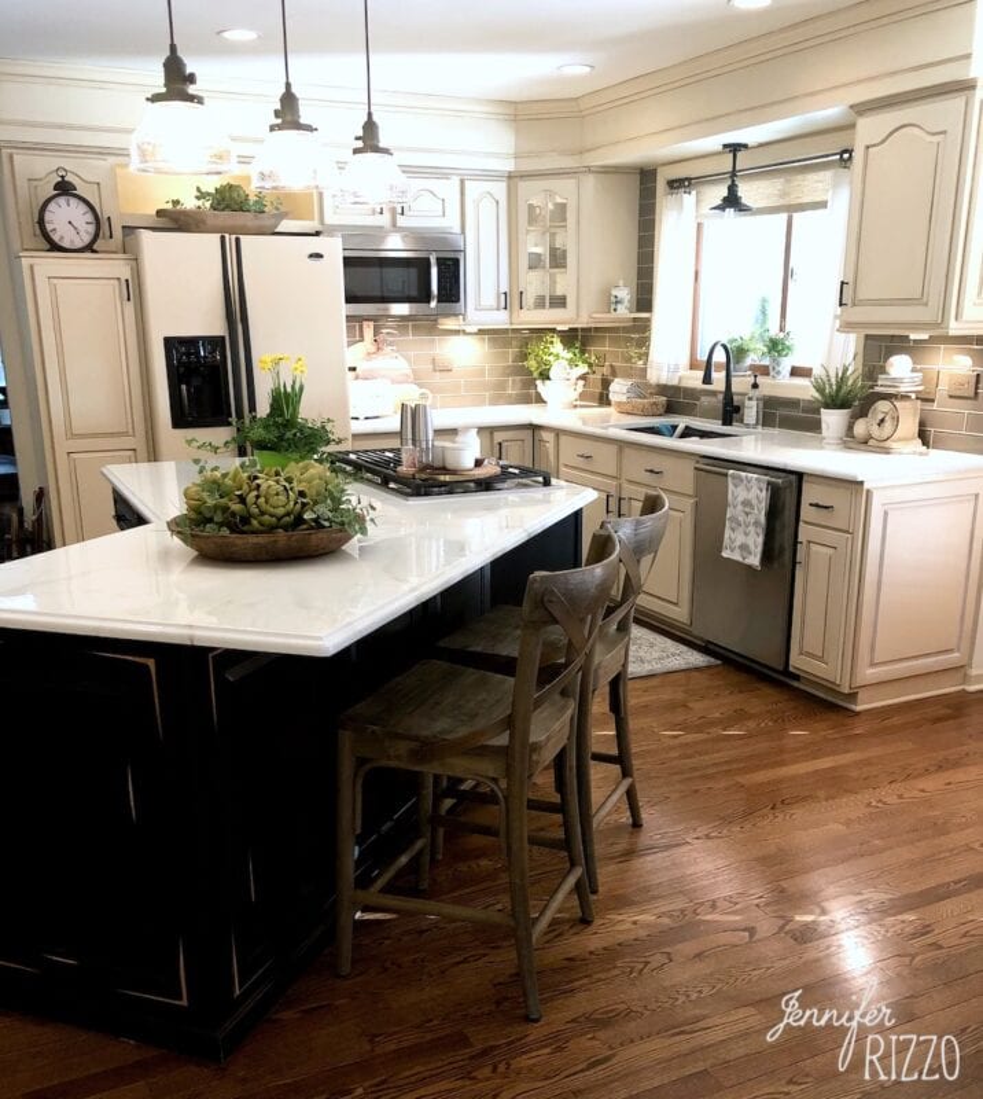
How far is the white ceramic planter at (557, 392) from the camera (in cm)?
566.4
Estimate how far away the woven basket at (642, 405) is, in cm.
526.2
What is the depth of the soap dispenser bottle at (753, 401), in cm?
466.0
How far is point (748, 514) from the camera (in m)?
3.75
